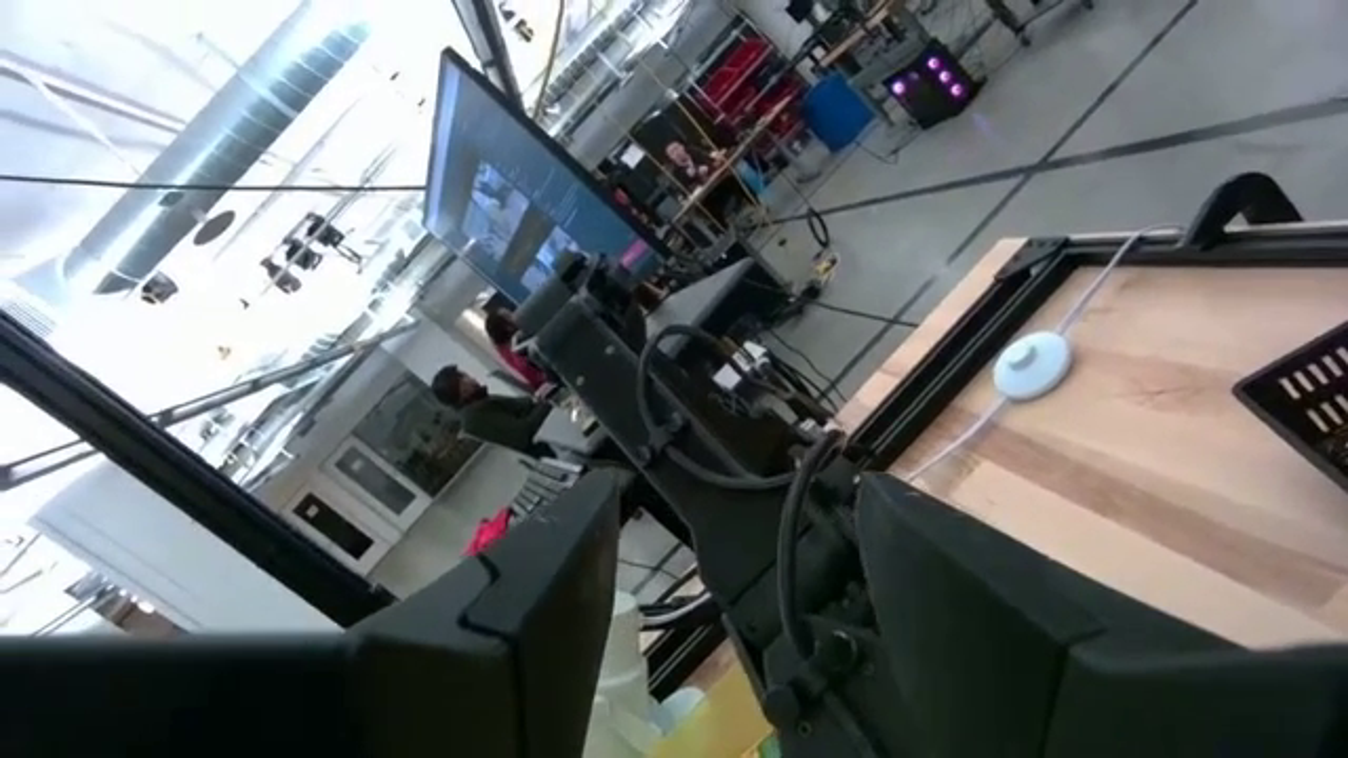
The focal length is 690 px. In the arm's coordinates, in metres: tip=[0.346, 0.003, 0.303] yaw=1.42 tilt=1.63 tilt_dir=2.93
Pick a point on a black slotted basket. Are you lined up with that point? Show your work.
Black slotted basket: at (1294, 392)
Going straight down, the gripper lands: below the picture
Error right in the picture ≈ 0.187 m
Error up in the picture ≈ 0.257 m
Picture right, in the arm's axes = (cos(yaw), sin(yaw)) = (cos(1.42), sin(1.42)) = (0.150, 0.989)
Picture up, in the arm's axes = (-sin(yaw), cos(yaw)) = (-0.989, 0.150)
Move = error right × picture right + error up × picture up = 0.187 × (0.150, 0.989) + 0.257 × (-0.989, 0.150) = (-0.226, 0.223) m
Goal = tip + move = (0.346, 0.003) + (-0.226, 0.223) = (0.120, 0.226) m
Length of the move = √((-0.226)² + 0.223²) = 0.317 m
Lined up (within 0.02 m)? 0.317 ≥ 0.02, so no
